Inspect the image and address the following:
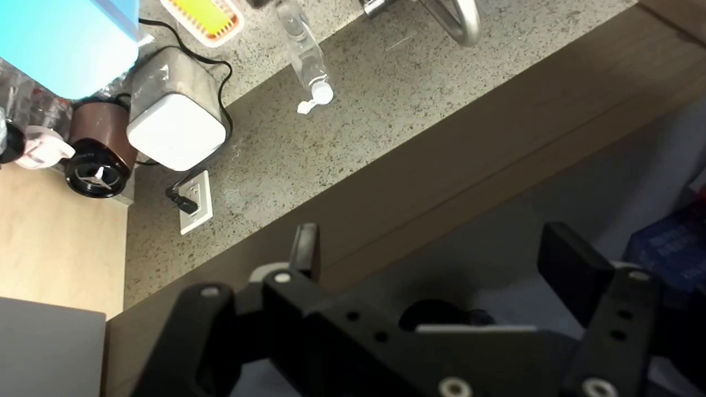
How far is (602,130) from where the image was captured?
19.2 centimetres

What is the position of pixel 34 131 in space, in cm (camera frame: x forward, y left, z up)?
(62.1, 48.0, 10.1)

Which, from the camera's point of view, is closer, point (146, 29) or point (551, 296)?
point (551, 296)

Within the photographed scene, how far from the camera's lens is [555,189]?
0.664ft

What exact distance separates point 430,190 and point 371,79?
0.523 meters

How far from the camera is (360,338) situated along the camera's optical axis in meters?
0.084

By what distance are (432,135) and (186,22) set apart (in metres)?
0.612

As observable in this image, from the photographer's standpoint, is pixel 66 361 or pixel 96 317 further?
pixel 96 317

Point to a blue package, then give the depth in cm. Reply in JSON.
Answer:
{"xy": [671, 249], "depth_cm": 26.8}

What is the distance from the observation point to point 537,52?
1.897ft

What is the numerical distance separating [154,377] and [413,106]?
1.957ft

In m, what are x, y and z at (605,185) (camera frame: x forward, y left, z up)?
(0.215, -0.133, 0.007)

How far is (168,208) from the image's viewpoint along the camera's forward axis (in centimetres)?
78.4

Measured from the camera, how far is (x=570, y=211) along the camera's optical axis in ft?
0.736

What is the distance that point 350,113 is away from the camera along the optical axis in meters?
0.686

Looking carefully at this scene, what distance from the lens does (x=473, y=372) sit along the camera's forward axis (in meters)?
0.073

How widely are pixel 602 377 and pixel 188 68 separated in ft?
2.545

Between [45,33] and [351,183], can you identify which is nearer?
[351,183]
